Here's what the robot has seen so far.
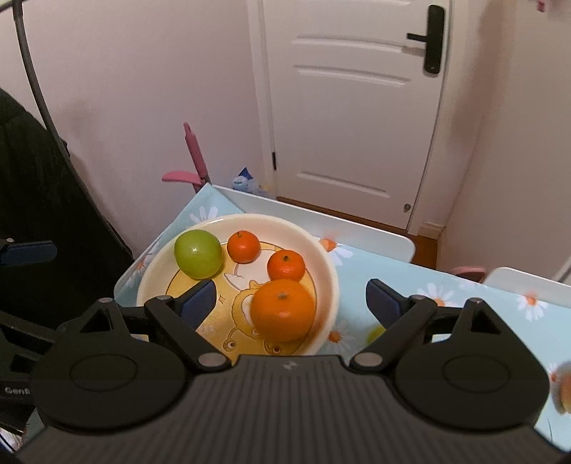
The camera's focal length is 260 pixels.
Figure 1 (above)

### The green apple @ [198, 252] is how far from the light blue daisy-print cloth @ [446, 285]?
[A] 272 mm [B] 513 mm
[A]

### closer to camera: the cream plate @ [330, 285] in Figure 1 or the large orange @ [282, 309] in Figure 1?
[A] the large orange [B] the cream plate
[A]

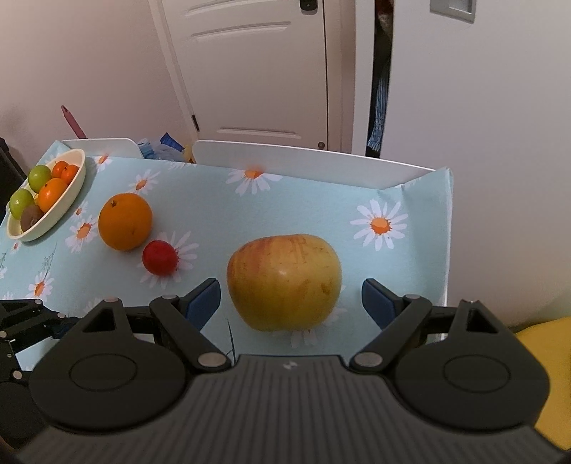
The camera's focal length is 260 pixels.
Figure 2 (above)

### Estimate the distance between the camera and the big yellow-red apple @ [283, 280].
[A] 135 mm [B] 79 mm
[A]

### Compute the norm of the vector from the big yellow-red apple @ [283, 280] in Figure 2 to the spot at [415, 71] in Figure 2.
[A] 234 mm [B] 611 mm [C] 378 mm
[A]

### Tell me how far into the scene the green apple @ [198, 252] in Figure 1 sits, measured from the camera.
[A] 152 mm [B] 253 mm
[B]

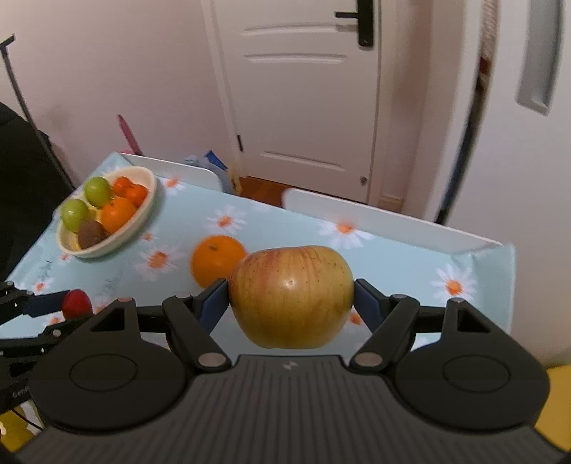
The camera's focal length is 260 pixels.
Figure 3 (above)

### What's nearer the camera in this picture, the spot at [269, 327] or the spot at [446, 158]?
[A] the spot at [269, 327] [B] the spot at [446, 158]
[A]

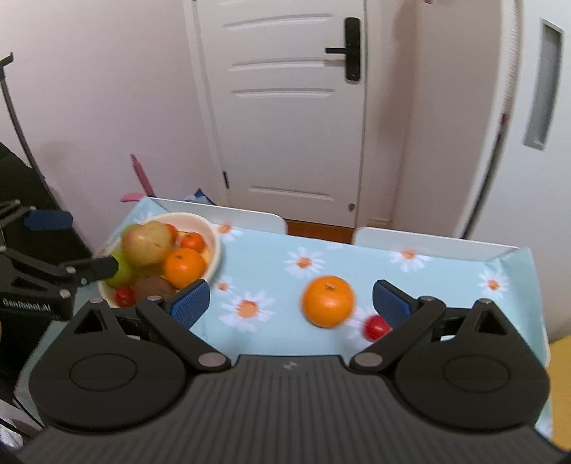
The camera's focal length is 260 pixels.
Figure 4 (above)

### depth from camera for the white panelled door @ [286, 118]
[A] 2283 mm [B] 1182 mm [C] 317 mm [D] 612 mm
[B]

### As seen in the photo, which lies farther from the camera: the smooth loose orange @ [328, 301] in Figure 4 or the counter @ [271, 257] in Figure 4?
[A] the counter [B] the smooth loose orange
[A]

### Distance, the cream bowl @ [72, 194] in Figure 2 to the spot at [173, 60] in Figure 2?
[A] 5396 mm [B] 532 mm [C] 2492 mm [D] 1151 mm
[D]

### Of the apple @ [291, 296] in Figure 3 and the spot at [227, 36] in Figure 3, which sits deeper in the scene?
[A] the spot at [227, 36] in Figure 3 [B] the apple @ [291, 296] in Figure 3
[A]

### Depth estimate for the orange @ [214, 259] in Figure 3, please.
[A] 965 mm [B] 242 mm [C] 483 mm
[B]

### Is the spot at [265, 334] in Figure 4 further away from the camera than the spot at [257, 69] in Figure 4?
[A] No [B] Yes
[A]

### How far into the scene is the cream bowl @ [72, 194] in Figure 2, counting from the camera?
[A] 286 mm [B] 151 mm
[A]

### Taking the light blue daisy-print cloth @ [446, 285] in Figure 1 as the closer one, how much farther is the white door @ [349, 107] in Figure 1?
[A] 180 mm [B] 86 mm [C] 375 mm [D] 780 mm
[D]

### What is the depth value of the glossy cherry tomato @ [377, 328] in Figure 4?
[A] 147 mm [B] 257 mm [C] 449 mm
[B]

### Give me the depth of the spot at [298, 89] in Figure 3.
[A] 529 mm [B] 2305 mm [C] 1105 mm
[C]

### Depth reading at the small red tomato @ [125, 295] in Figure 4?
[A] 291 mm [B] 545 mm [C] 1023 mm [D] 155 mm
[A]

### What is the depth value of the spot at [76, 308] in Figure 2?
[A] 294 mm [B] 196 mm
[B]

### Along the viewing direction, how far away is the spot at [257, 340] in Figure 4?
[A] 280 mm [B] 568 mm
[A]

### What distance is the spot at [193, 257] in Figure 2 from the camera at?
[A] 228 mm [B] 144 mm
[A]

